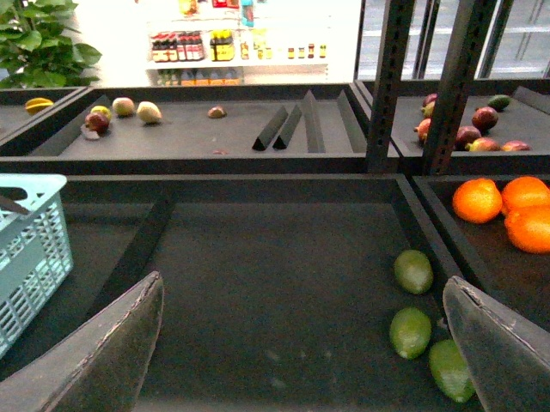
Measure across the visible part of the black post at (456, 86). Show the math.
Physical size ~ 6.0 cm
Edge pixels: (439, 82), (468, 89)
Size in the image = sqrt((468 - 439)**2 + (89 - 82)**2) = 30 px
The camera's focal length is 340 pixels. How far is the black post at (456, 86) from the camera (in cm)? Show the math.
Distance from the camera = focal length * physical size / size in the image = 340 * 6.0 / 30 = 68.0 cm
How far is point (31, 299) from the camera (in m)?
0.56
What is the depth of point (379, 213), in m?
0.82
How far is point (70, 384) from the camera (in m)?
0.06
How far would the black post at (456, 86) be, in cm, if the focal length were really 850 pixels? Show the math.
Distance from the camera = focal length * physical size / size in the image = 850 * 6.0 / 30 = 170.0 cm
